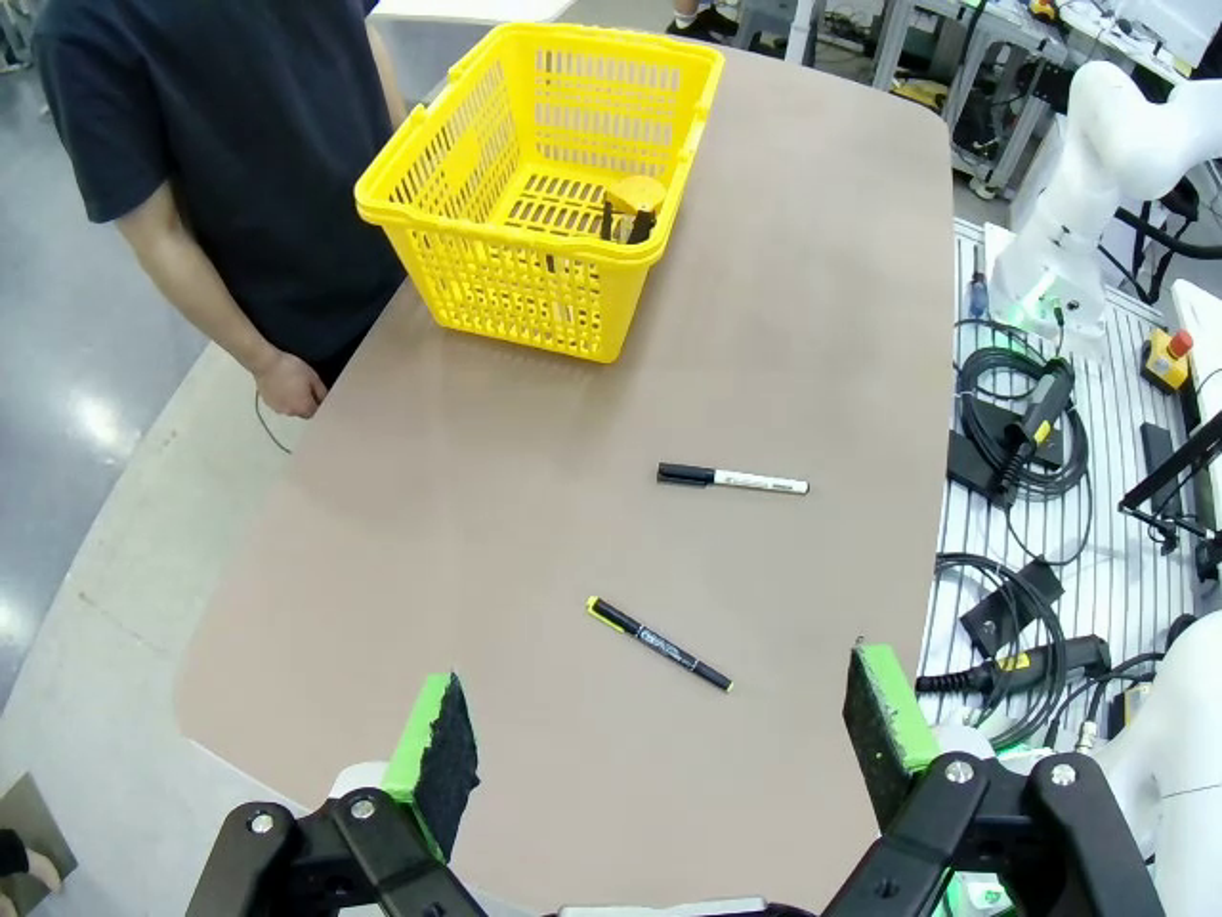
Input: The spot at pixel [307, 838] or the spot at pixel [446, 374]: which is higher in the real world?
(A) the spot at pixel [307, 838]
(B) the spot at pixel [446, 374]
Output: A
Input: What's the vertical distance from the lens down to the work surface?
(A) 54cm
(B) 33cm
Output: A
